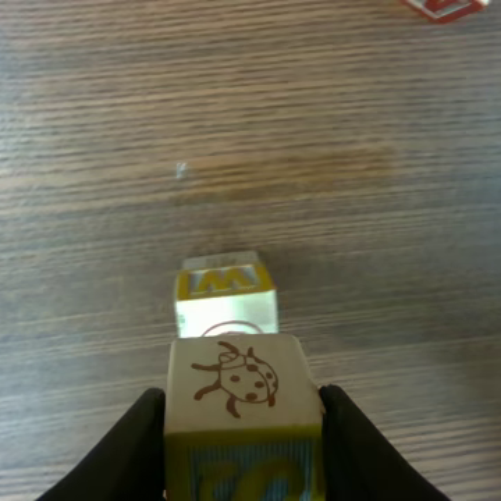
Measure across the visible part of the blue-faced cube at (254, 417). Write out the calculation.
True span ~ 2.8 cm
Edge pixels: (164, 417), (322, 417)
Span in the image = 322 - 164 = 158 px
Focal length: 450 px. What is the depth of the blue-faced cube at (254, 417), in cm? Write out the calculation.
Depth = focal length * true span / span in the image = 450 * 2.8 / 158 = 8.0 cm
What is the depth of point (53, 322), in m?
0.194
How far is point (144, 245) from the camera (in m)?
0.188
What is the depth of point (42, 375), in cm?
20.0
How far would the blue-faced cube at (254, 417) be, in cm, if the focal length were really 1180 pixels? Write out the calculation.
Depth = focal length * true span / span in the image = 1180 * 2.8 / 158 = 20.9 cm
